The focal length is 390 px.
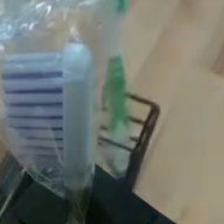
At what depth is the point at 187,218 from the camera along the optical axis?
32.6 cm

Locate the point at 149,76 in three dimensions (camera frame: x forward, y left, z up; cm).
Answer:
(41.3, -3.6, 3.7)

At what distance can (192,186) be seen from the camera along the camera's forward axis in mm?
345

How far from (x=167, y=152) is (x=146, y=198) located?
50mm

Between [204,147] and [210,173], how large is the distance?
0.083 ft

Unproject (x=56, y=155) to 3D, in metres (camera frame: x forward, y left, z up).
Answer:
(0.089, 0.013, -0.010)

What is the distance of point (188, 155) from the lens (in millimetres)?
363

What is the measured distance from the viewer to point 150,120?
1.239ft

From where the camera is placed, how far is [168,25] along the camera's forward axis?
0.465m

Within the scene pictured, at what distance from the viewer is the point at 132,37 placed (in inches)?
17.43

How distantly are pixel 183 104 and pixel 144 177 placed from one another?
0.308 ft

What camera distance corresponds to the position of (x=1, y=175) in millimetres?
219

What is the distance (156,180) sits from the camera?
0.342m

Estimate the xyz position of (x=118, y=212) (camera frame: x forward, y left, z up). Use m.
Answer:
(0.077, -0.001, -0.020)

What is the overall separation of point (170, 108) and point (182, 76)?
0.047 metres

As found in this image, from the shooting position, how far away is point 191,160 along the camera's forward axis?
360 millimetres

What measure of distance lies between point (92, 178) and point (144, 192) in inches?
9.63
